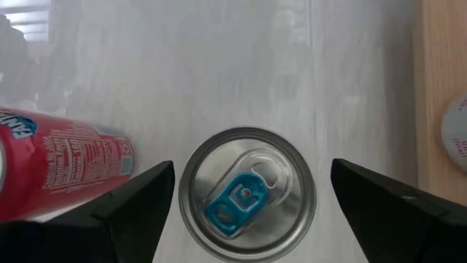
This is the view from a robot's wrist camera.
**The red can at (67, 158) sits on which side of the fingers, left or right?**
Left.

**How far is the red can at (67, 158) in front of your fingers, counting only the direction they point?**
I'd say 2.5 cm.

